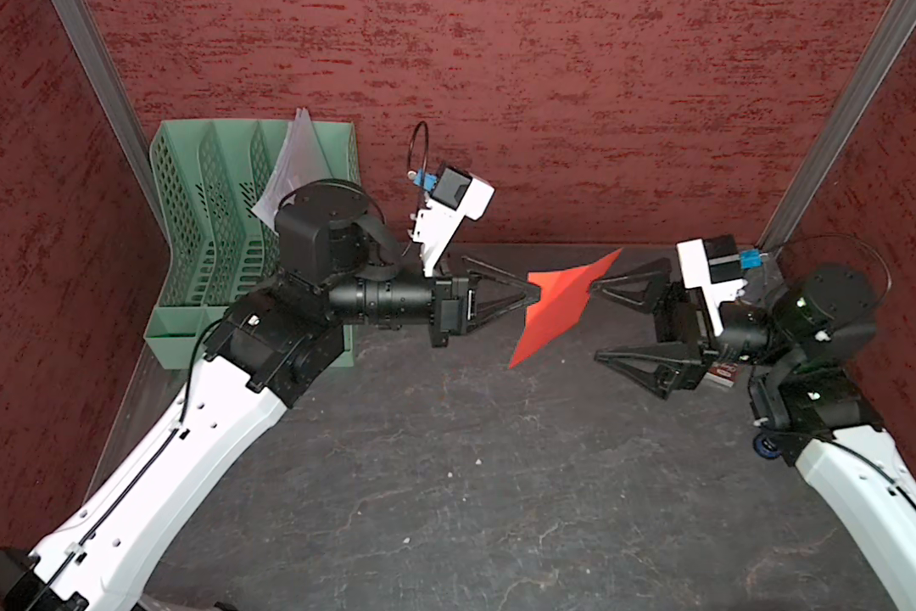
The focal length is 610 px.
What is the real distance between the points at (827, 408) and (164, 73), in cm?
101.5
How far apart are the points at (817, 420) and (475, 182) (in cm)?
35.5
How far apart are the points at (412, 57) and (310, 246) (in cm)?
61.9
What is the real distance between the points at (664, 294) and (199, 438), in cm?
45.1
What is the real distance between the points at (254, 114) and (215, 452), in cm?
75.6
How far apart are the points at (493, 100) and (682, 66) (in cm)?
30.3
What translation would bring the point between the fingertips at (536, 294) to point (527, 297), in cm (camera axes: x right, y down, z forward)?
-0.8, 0.3, -0.4
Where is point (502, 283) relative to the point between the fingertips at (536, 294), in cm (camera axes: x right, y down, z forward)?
-3.2, -0.9, -1.8
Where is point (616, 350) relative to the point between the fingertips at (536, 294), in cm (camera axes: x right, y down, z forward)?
7.2, 5.2, 0.0
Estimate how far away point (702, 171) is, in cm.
113.1
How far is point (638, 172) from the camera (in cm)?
113.4
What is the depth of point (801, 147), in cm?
109.0
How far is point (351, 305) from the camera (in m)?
0.52
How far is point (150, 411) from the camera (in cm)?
102.6
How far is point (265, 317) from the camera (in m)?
0.47
